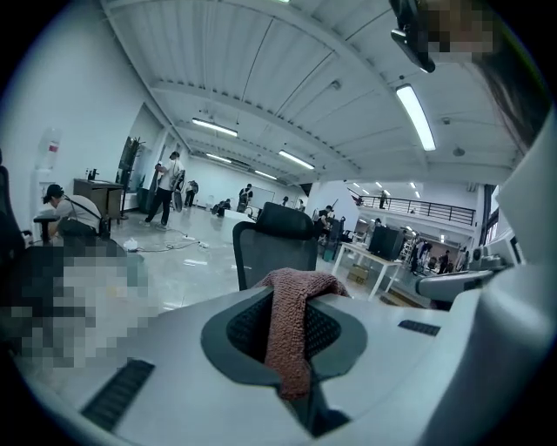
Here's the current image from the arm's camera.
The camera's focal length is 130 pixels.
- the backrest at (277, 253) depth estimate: 691 mm
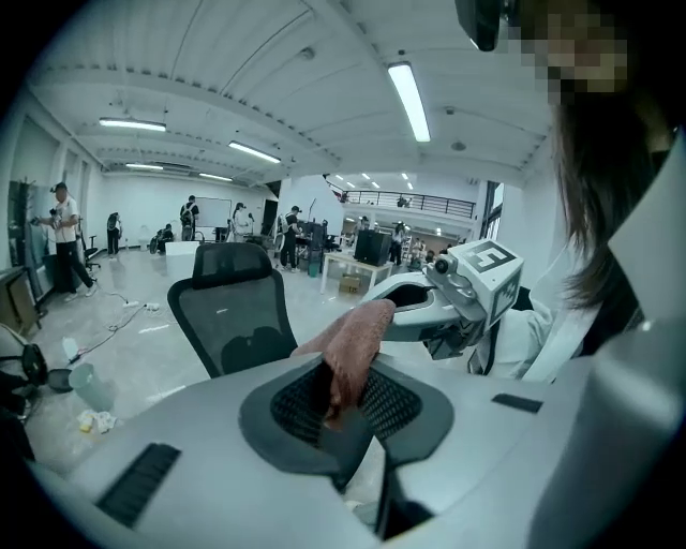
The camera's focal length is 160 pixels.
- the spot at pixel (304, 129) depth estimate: 2398 mm
